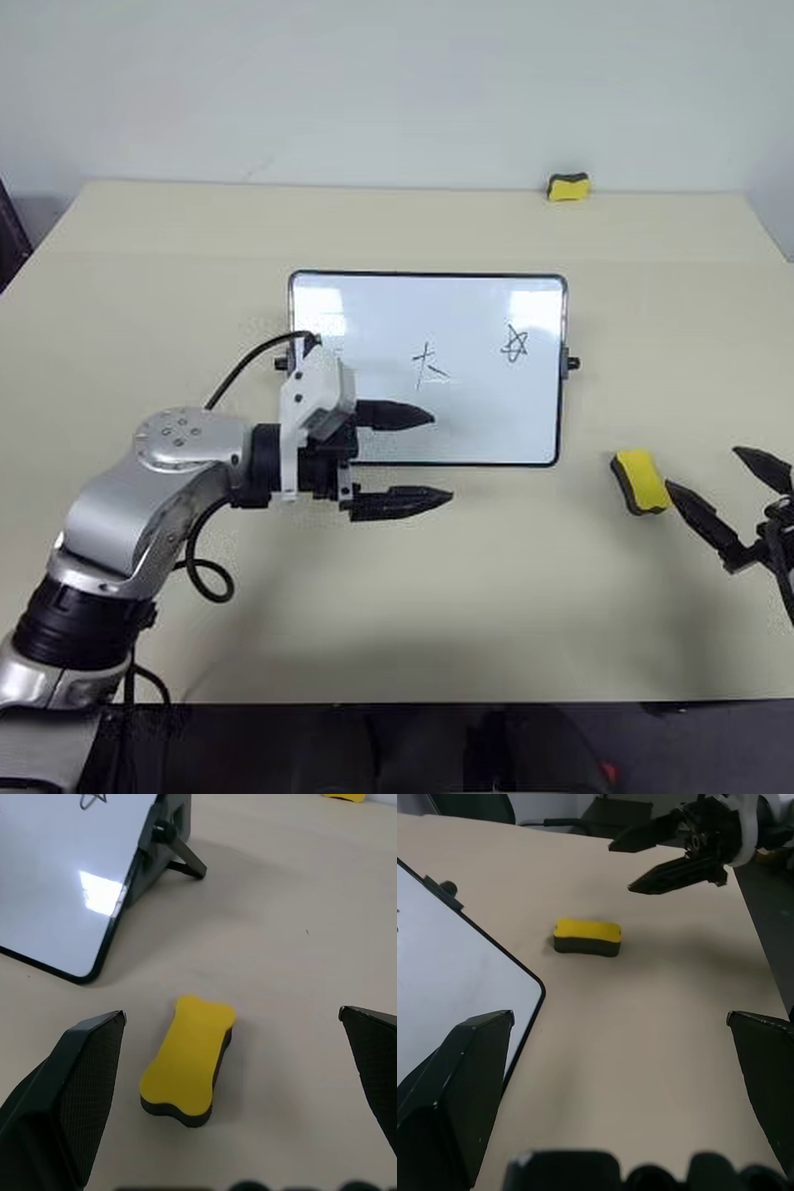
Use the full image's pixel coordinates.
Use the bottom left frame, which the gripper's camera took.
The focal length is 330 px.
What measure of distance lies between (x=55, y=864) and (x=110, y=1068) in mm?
175

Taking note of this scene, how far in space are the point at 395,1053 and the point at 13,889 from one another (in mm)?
233

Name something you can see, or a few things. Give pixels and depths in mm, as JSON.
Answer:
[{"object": "oblong yellow foam eraser", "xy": [189, 1058], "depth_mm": 169}]

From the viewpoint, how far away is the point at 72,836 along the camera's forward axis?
21.1cm

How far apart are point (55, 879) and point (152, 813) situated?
7.6 cm

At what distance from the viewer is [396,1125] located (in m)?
0.075

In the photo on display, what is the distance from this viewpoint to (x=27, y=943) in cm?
21.1

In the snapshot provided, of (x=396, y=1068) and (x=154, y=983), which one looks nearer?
(x=396, y=1068)

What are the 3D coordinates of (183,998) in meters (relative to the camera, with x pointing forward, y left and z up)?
(0.195, 0.009, -0.004)

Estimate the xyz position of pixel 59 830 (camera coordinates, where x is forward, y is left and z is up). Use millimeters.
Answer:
(212, 91, 106)

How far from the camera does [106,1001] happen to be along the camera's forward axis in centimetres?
20.6

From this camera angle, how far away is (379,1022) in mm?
82

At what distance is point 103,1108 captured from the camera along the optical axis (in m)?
0.082

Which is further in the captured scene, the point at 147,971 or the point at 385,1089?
the point at 147,971

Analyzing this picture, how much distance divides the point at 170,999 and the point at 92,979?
2.07 inches

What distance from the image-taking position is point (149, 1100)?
155 millimetres

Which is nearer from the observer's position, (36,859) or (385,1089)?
(385,1089)

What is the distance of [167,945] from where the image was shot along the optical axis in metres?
0.239
